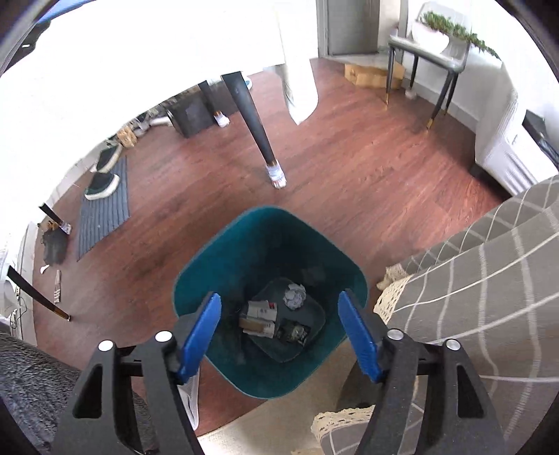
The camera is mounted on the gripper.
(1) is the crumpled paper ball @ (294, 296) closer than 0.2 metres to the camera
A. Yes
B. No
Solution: B
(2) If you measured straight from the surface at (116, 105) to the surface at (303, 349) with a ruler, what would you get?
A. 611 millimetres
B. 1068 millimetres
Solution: A
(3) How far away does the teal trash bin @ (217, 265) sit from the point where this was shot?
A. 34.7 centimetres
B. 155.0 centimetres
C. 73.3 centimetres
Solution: A
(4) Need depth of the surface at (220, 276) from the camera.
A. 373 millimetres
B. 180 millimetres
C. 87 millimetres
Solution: A
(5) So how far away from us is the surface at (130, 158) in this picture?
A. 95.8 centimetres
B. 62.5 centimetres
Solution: A
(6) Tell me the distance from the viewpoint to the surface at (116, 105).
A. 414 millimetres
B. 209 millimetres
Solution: B
